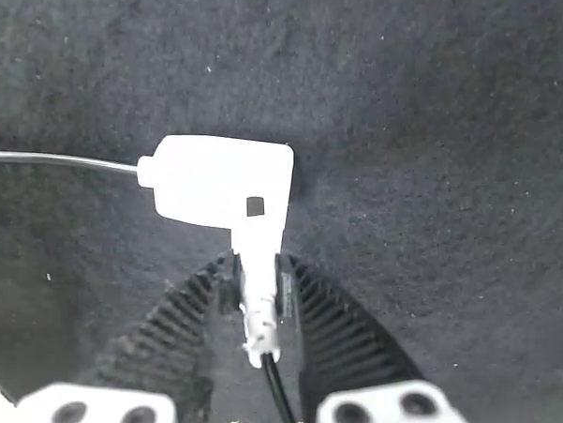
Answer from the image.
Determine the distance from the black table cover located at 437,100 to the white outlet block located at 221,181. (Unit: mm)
Roughly 79 millimetres.
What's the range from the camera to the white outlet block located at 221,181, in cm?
Approximately 14.8 centimetres.
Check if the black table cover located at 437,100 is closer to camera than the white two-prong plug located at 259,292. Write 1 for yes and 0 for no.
0
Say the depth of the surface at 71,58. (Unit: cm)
Approximately 14.4 centimetres.
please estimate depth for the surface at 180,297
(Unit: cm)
Approximately 10.7 centimetres.
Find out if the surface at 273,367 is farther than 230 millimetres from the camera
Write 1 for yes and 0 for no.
0
